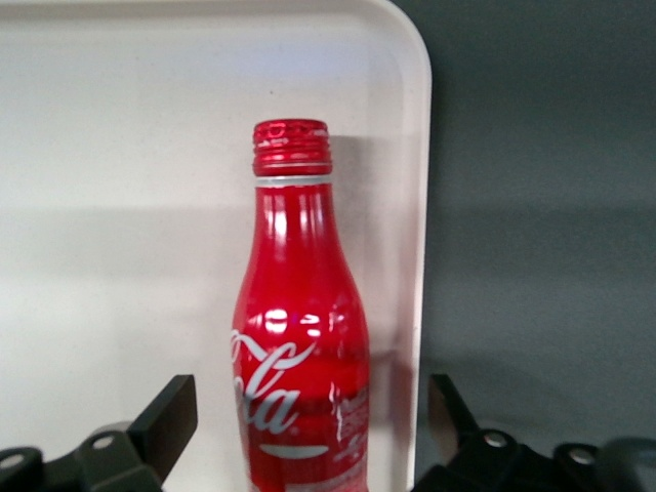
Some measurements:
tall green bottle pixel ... No tall green bottle visible.
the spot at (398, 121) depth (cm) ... 17.3
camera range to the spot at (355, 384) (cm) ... 14.2
